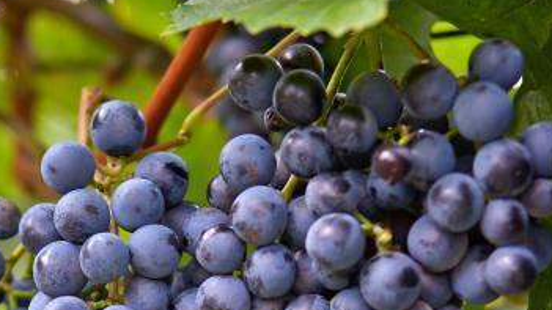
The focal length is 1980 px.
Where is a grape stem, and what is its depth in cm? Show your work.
Pixel: (224, 92)
Opposite edges: (148, 150), (298, 30)
Size in the image = √((298 - 148)² + (150 - 30)²) = 192 px
Actual size ≈ 4.7 cm
Depth = focal length × actual size / size in the image = 1980 × 4.7 / 192 = 48.5 cm
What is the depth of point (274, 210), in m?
0.446
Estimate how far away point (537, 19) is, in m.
0.468
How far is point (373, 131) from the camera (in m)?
0.441
